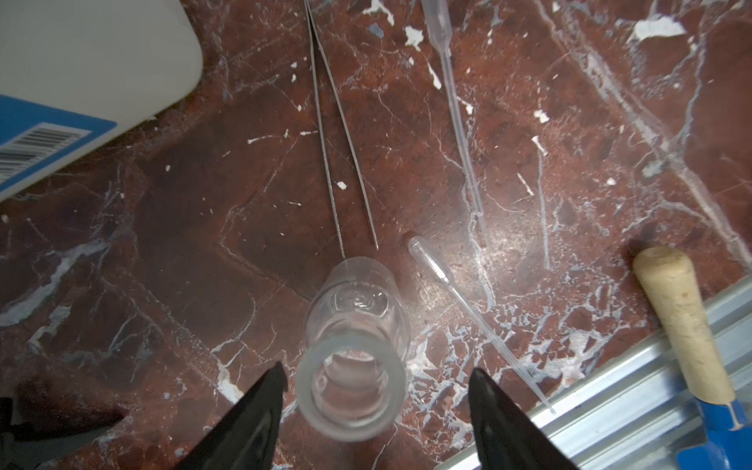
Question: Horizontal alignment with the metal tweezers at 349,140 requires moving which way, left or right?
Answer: left

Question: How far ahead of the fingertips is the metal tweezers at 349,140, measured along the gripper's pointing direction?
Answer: 86 millimeters

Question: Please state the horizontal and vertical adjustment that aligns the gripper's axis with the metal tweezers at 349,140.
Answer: left: 12 millimeters, up: 66 millimeters

